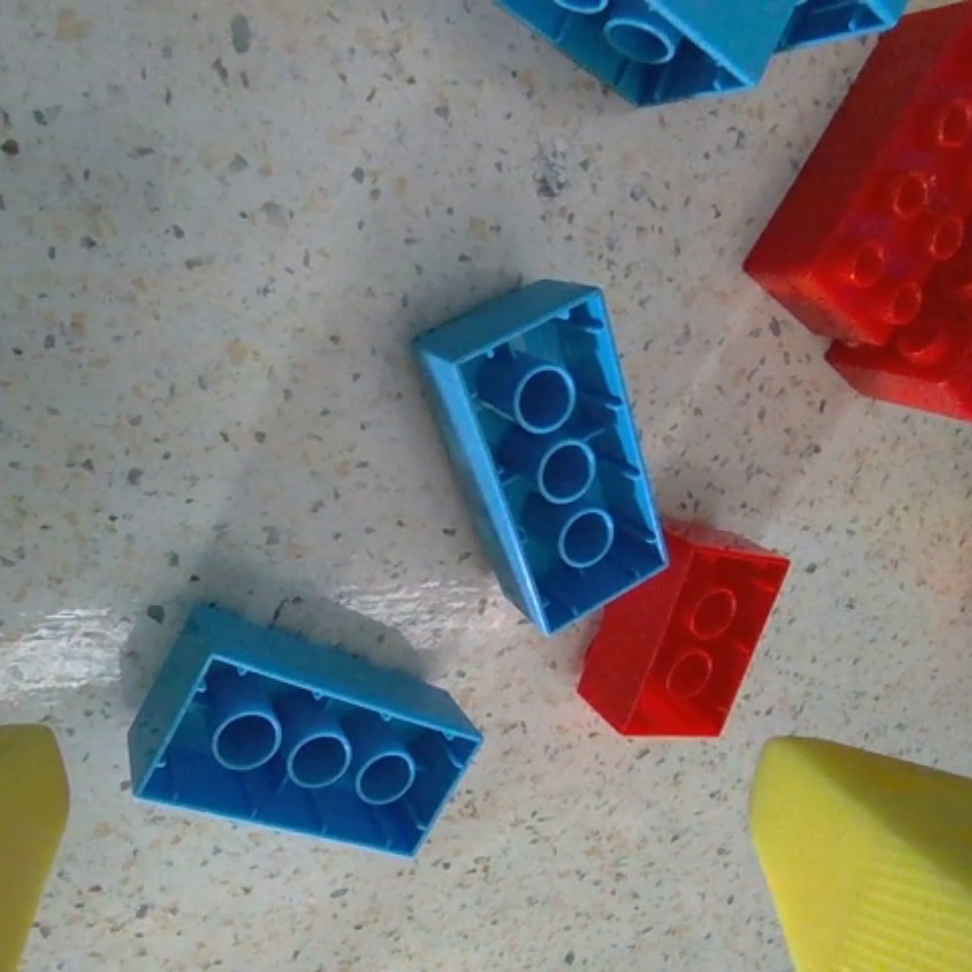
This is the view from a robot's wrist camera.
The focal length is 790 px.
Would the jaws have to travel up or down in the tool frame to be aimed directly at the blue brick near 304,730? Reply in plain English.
For pointing at the blue brick near 304,730, the required vertical shift in the end effector's frame is down.
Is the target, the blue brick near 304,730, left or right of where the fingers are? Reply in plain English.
To bring the tool in line with the blue brick near 304,730, nudge it left.
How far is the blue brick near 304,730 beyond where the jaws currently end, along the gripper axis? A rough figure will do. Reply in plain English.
Measured along the approach axis, the fingertips are short of the blue brick near 304,730 by 5 cm.
